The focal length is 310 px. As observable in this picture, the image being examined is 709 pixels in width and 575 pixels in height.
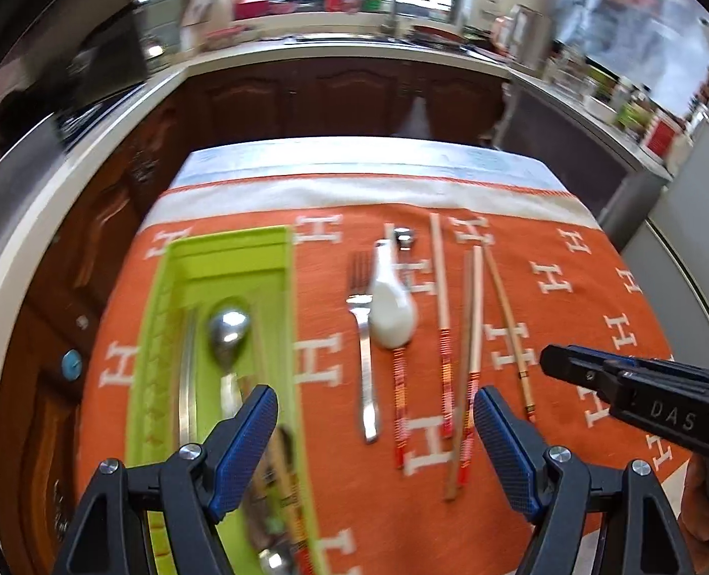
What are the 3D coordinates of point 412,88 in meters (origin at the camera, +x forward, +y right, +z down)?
(0.879, 0.183, -0.677)

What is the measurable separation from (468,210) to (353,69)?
0.75m

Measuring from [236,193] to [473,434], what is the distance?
37.1 cm

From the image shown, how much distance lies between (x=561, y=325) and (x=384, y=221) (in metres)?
0.22

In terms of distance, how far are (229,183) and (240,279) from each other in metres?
0.18

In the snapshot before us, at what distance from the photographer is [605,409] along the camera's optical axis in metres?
0.21

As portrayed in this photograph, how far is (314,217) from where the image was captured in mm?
338

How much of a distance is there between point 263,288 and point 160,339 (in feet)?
0.34

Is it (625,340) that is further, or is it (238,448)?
(625,340)

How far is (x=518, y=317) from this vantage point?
0.27 meters

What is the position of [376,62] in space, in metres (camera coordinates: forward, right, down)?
(0.794, 0.057, -0.715)

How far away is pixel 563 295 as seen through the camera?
292 mm

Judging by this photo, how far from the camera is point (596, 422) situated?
20.1cm

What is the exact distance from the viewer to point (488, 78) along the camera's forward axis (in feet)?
2.81

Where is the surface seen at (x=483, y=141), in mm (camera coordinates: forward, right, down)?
(1071, 504, -596)

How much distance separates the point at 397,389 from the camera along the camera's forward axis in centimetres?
22.2

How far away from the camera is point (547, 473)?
0.200 ft

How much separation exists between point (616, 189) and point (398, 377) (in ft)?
2.58

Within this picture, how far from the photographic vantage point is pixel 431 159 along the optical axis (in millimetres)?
458

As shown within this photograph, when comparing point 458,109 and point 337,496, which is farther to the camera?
point 458,109

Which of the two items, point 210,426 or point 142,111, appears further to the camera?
point 142,111

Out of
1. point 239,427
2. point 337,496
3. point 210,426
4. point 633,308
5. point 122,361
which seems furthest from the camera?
point 633,308

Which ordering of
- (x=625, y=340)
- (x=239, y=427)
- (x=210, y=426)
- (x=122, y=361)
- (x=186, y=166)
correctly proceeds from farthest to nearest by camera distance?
(x=186, y=166)
(x=625, y=340)
(x=122, y=361)
(x=210, y=426)
(x=239, y=427)
